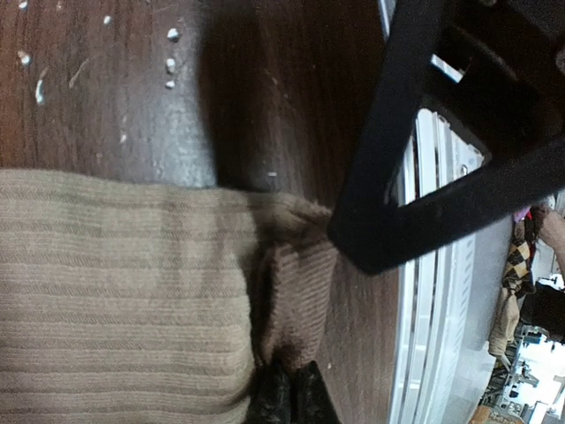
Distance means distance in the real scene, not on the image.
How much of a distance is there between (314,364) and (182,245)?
0.183 ft

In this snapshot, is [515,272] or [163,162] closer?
[163,162]

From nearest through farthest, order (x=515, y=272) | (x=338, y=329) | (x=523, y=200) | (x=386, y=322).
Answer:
(x=523, y=200)
(x=338, y=329)
(x=386, y=322)
(x=515, y=272)

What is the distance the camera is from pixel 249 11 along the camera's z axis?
0.245ft

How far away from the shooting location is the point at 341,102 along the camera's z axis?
10.4 centimetres

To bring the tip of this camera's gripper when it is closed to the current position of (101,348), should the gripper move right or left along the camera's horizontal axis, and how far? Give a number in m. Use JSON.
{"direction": "left", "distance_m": 0.046}

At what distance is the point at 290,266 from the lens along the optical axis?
7.9 cm

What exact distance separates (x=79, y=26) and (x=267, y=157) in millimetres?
63

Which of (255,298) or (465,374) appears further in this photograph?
(465,374)

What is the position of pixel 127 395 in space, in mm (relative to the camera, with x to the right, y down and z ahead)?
(-43, 46, 61)

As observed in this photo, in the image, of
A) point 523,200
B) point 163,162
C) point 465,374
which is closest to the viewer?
point 523,200

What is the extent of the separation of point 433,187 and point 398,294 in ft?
0.22

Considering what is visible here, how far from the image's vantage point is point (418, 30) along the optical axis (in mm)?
45

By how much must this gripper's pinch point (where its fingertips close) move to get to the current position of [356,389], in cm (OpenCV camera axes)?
(3.3, 3.5, 4.2)

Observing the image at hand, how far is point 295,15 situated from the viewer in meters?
0.09

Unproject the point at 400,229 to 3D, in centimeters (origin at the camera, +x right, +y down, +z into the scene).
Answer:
(2.2, 0.2, 5.7)

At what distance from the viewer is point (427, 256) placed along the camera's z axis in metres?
0.17

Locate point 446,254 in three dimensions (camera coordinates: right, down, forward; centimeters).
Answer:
(10.8, 2.4, 18.6)

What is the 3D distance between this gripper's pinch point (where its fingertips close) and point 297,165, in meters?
0.07

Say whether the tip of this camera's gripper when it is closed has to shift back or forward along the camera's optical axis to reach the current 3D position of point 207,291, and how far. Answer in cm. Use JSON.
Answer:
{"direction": "back", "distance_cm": 2.1}

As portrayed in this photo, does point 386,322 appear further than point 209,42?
Yes

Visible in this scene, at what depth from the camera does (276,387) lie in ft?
0.24

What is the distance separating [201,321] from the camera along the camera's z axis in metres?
0.07

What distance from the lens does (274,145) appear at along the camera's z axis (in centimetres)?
8.7

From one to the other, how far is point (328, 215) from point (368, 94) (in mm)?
62

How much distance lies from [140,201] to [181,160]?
15 mm
